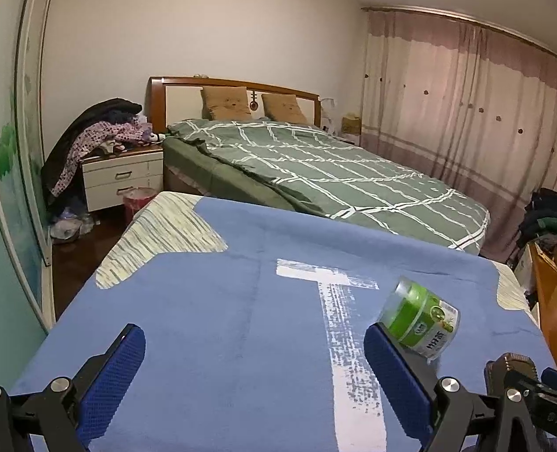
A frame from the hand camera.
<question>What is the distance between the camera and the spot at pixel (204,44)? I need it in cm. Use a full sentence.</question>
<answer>Relative to the camera, the spot at pixel (204,44) sits at a depth of 191.9 cm.</answer>
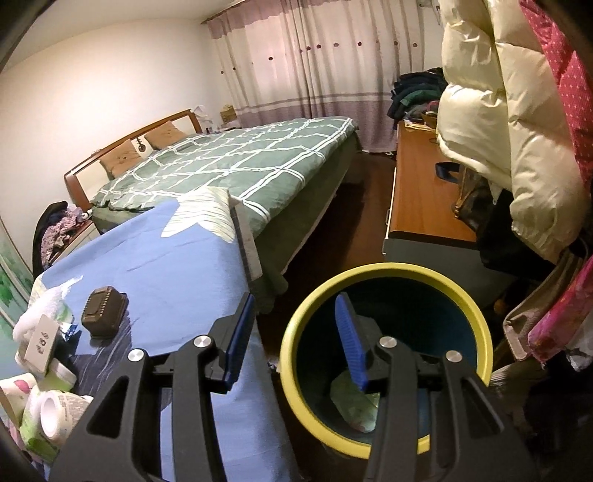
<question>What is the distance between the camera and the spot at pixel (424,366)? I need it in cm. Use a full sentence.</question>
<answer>Relative to the camera, the spot at pixel (424,366) sits at a depth of 6.4 cm.</answer>
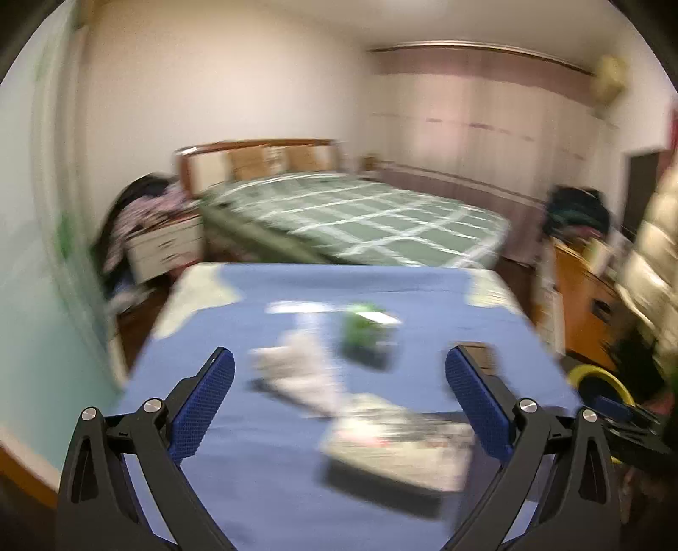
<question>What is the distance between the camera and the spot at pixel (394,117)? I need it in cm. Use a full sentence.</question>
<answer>Relative to the camera, the spot at pixel (394,117) sits at a depth of 296.9 cm.</answer>
